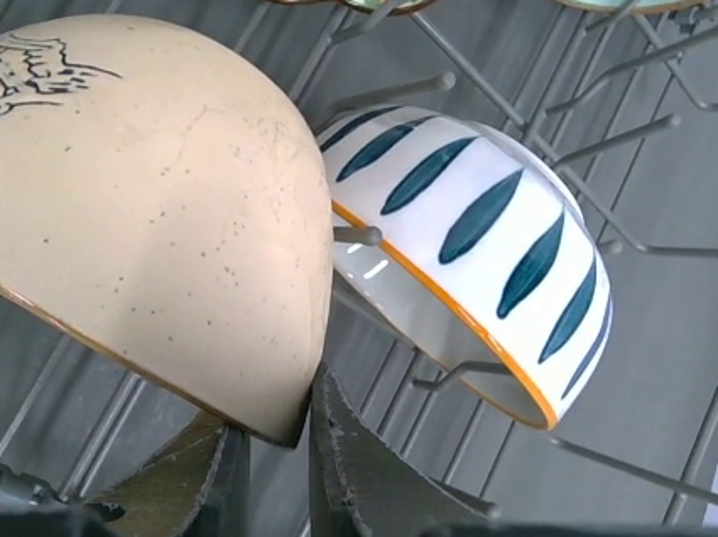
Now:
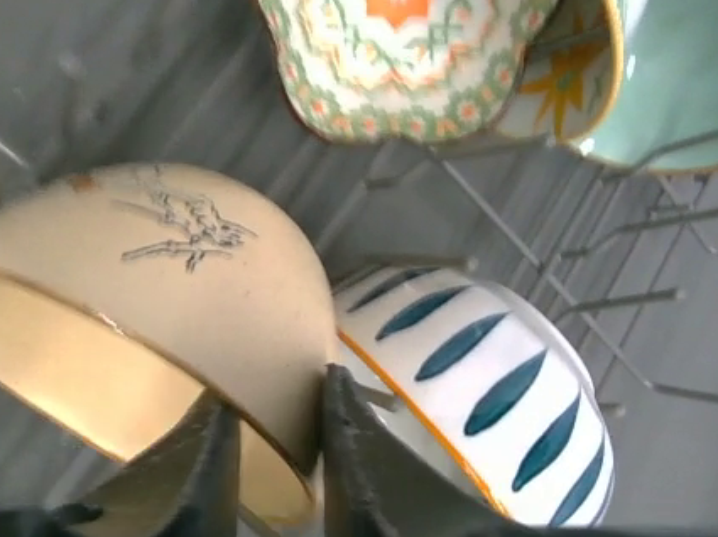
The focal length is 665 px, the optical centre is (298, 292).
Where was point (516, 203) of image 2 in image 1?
[496, 64]
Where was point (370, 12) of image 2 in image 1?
out of view
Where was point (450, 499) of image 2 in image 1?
on the gripper
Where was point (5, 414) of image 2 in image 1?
out of view
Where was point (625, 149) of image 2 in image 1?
out of view
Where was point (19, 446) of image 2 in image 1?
out of view
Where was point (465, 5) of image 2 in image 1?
out of view
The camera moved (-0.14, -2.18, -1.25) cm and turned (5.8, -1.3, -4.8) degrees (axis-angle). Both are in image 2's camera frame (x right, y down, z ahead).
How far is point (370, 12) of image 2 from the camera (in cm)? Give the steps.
Match in image 1: out of view, so can't triangulate
Estimated depth ≈ 22.2 cm
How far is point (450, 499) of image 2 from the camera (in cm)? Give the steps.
Match in image 1: it moves with the camera, so can't triangulate
Estimated depth ≈ 7.9 cm
